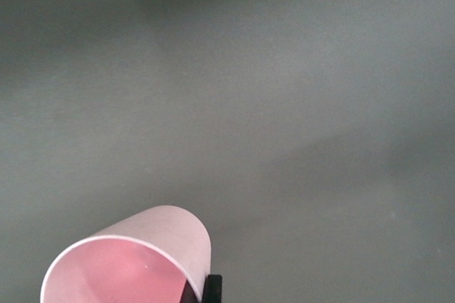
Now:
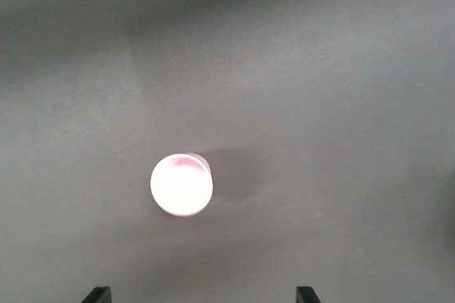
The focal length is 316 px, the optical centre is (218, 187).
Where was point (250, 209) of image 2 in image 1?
[312, 217]
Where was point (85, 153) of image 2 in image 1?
[103, 170]
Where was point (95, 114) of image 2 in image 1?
[112, 120]
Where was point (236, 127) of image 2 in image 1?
[293, 120]
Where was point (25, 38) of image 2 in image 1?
[7, 27]
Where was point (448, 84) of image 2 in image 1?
out of view
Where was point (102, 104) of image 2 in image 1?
[120, 106]
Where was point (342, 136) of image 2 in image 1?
[418, 120]
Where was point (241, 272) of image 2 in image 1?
[304, 289]
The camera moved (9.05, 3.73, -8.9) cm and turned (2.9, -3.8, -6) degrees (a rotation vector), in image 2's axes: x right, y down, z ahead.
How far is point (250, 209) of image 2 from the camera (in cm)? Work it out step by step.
Same point in image 1: (312, 217)
Lens distortion: small
Corrected for the turn = (312, 217) rotated by (-2.9, 3.8, 6) degrees = (331, 245)
Parallax in x = 331 - 250 = 81 px
Pixels from centre = 331 - 218 = 113 px
Depth = (focal length * move right - pixels from centre * move ahead) / parallax = (316 * 9.05 - 113 * (-8.9)) / 81 = (2859.8 - (-1005.7)) / 81 = 3865.5 / 81 = 47.7 cm
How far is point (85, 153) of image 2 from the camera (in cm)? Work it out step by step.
Same point in image 1: (103, 170)
Lens distortion: small
Corrected for the turn = (103, 170) rotated by (-2.9, 3.8, 6) degrees = (128, 176)
Parallax in x = 128 - 85 = 43 px
Pixels from centre = 128 - 218 = -90 px
Depth = (focal length * move right - pixels from centre * move ahead) / parallax = (316 * 9.05 - (-90) * (-8.9)) / 43 = (2859.8 - 801) / 43 = 2058.8 / 43 = 47.9 cm
